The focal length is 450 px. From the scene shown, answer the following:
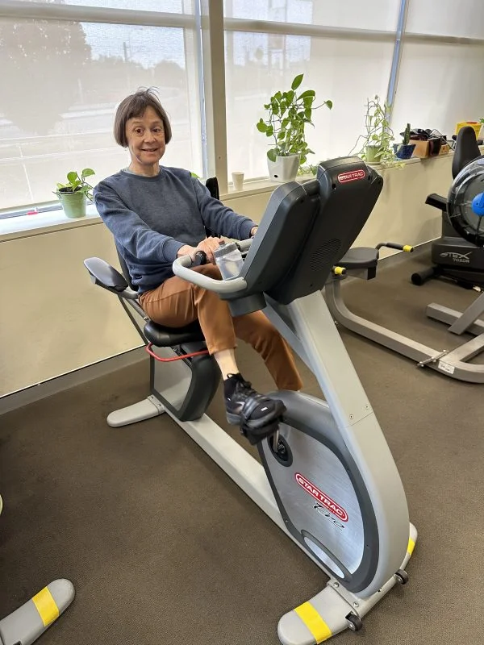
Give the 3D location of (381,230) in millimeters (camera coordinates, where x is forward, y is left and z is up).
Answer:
(3842, -1200, 790)

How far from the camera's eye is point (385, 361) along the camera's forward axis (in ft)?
8.57

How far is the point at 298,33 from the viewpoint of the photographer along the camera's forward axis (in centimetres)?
302

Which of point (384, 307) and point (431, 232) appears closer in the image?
point (384, 307)

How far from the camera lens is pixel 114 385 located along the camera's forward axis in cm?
246

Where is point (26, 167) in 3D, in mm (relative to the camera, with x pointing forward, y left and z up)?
(2195, 1063, 765)

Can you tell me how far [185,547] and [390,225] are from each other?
321 centimetres

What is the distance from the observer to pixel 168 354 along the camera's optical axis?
1913mm

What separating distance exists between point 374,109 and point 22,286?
3.11 meters

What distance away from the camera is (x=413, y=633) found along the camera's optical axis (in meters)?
1.31

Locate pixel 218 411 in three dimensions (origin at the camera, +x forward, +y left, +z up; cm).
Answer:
(222, 12, -44)

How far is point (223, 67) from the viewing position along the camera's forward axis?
2.51 meters

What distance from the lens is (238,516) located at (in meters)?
1.68

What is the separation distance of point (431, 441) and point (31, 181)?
2.30 m

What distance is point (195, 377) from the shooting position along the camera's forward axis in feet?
5.98

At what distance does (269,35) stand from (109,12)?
3.70ft

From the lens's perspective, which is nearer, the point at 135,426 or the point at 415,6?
the point at 135,426

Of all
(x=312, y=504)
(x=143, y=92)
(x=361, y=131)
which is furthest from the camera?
(x=361, y=131)

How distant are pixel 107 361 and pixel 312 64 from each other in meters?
2.52

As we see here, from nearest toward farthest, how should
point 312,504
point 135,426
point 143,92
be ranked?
point 312,504, point 143,92, point 135,426

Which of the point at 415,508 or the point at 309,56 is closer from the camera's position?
the point at 415,508

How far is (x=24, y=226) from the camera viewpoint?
83.4 inches

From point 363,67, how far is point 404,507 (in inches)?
137
